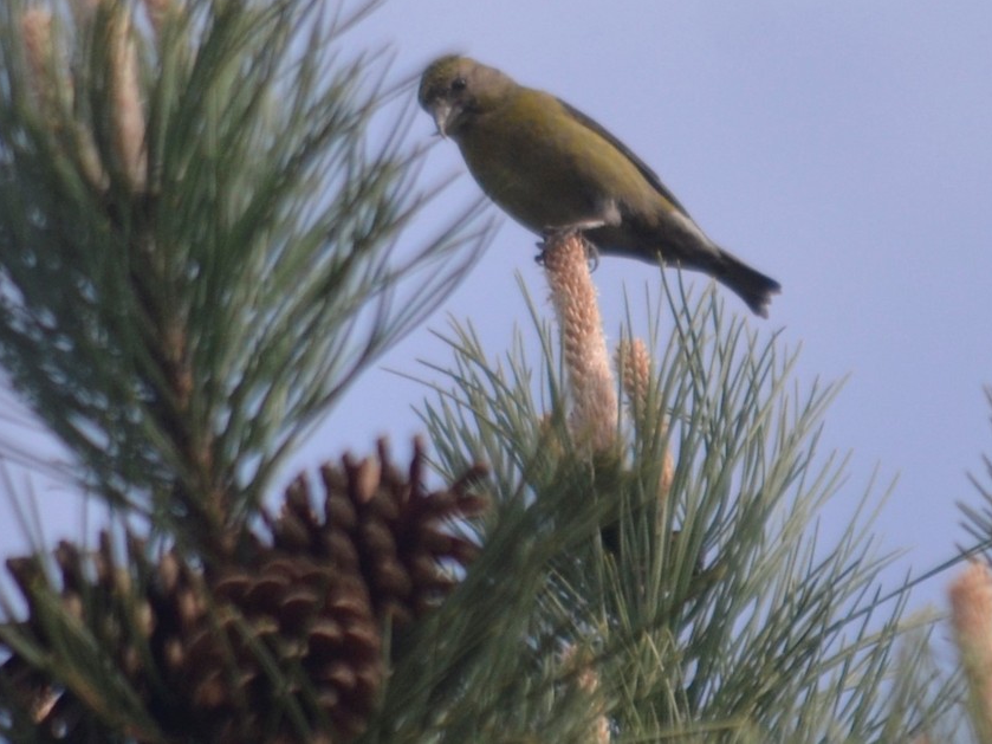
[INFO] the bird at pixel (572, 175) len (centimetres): 14.5
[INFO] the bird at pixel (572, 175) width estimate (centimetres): 4.4
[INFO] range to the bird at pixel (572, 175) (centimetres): 89.7
